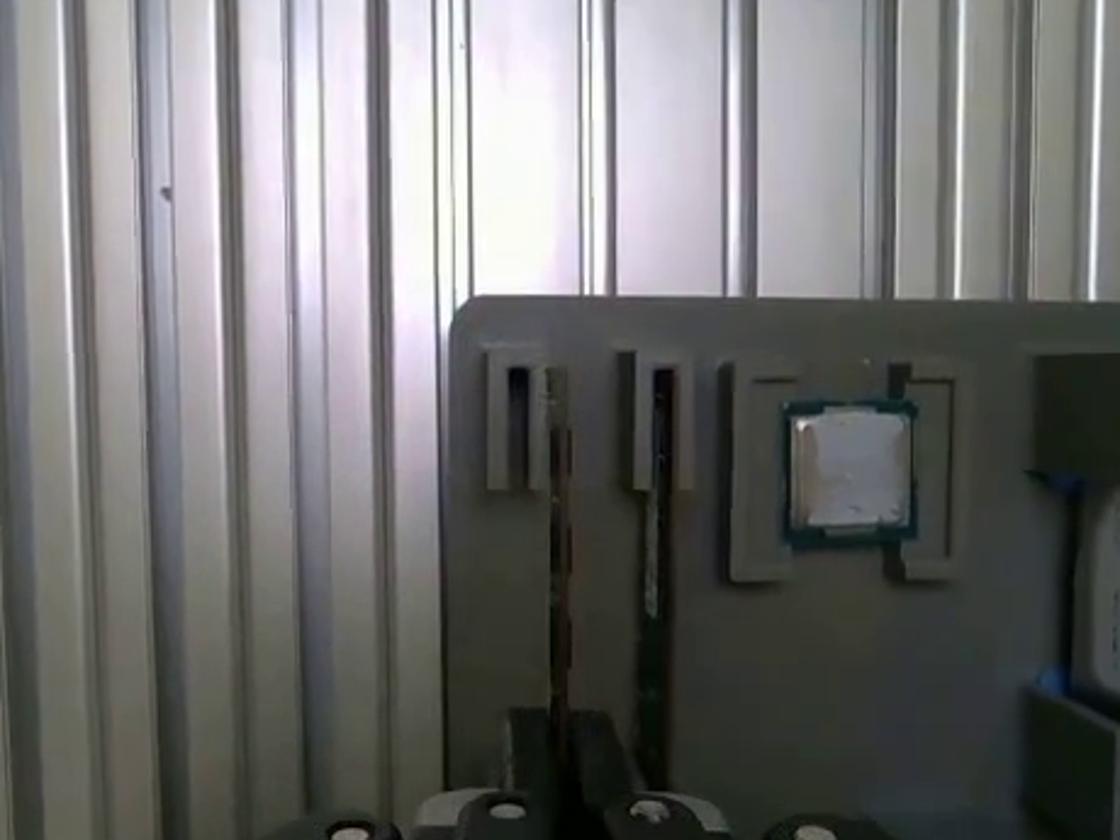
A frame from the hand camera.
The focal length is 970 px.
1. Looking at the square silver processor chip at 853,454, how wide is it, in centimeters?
about 3.3 cm
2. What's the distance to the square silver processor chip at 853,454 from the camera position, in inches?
about 9.7 in
